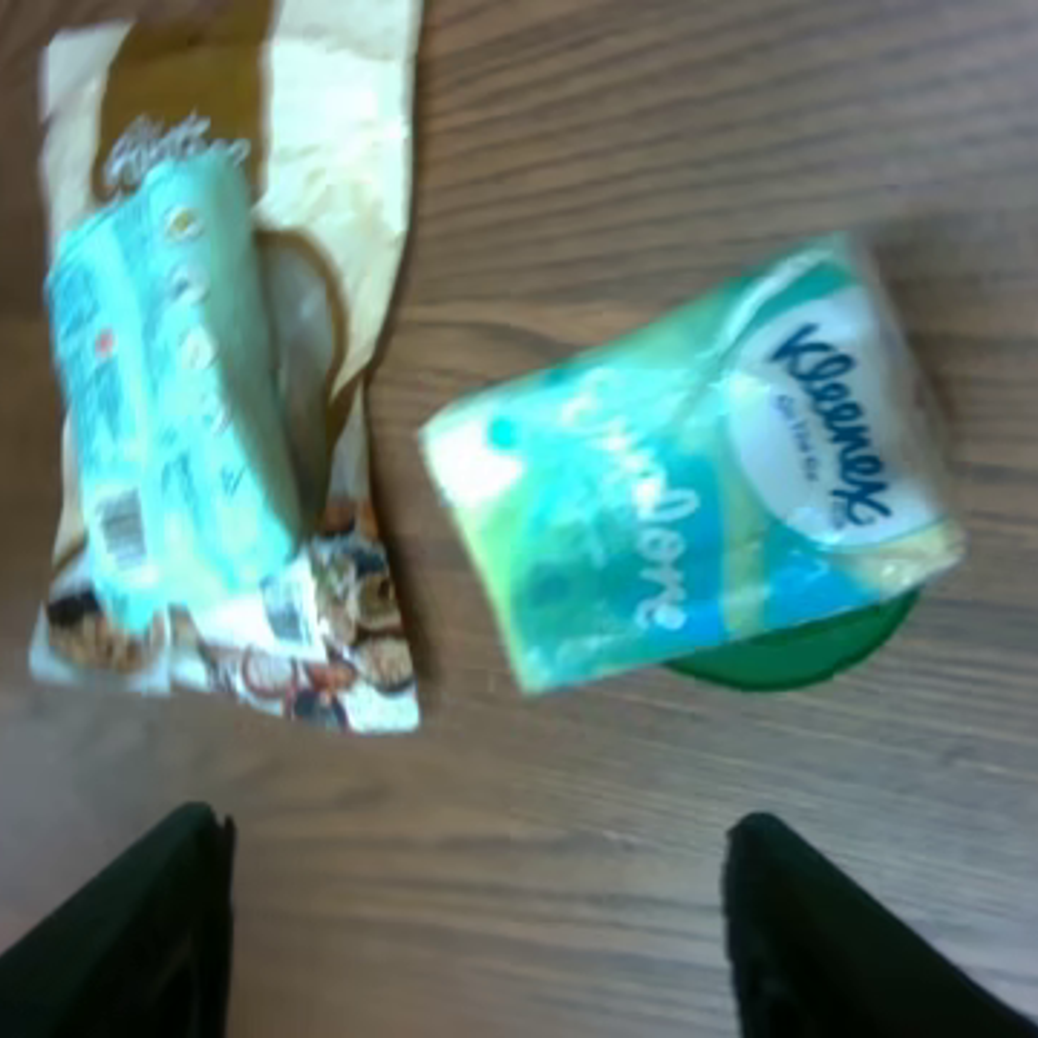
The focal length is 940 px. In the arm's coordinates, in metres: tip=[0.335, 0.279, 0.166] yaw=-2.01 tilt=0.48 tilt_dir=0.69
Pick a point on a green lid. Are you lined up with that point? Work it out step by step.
Green lid: at (782, 661)
Going straight down, the gripper lands at: (663, 657)
Gap right in the picture ≈ 0.015 m
Gap up in the picture ≈ -0.008 m
Picture right, in the arm's axes = (cos(yaw), sin(yaw)) = (cos(-2.01), sin(-2.01)) = (-0.425, -0.905)
Picture up, in the arm's axes = (-sin(yaw), cos(yaw)) = (0.905, -0.425)
Move = gap right × picture right + gap up × picture up = 0.015 × (-0.425, -0.905) + (-0.008) × (0.905, -0.425) = (-0.014, -0.010) m
Goal = tip + move = (0.335, 0.279) + (-0.014, -0.010) = (0.321, 0.269) m
Length of the move = √((-0.014)² + (-0.010)²) = 0.017 m
Lined up (within 0.02 m)? 0.017 < 0.02, so yes
